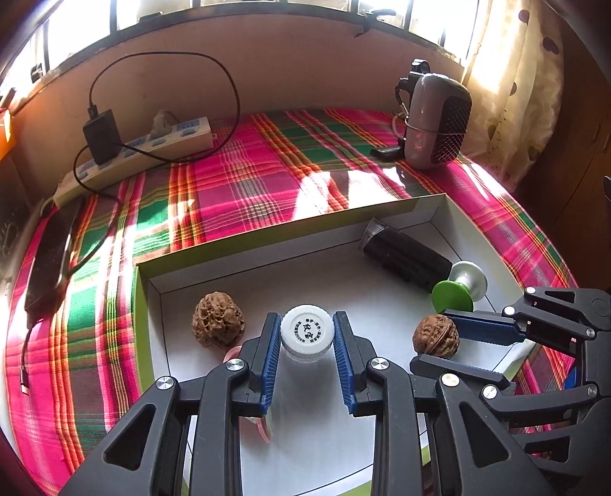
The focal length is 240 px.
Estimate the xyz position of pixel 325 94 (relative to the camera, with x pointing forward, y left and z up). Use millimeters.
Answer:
(372, -38, 318)

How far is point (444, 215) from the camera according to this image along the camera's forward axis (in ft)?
0.60

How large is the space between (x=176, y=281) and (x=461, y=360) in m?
0.20

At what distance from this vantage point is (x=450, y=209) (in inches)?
6.85

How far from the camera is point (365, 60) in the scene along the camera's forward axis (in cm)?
32.9

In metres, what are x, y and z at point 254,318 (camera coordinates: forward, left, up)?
(0.135, 0.030, -0.035)

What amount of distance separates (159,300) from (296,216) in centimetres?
12.3

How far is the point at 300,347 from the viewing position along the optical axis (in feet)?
0.34

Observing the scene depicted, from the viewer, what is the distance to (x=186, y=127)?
0.26 metres

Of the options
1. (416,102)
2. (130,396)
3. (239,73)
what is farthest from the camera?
(239,73)

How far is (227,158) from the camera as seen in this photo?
0.25 metres

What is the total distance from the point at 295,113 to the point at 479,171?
0.34 meters

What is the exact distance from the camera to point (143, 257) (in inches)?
6.06

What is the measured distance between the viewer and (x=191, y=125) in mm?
260

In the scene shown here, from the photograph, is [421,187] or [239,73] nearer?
[421,187]

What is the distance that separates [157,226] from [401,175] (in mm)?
267

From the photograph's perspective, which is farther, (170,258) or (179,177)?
(179,177)

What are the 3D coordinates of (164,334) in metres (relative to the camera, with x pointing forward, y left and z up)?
(0.121, 0.087, -0.046)

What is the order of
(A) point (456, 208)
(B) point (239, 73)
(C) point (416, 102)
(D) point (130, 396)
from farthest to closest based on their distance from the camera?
1. (B) point (239, 73)
2. (C) point (416, 102)
3. (A) point (456, 208)
4. (D) point (130, 396)

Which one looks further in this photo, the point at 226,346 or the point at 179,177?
the point at 179,177

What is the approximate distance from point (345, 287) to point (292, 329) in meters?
0.06

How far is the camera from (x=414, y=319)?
0.14 m

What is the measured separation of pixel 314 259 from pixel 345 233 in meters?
0.03
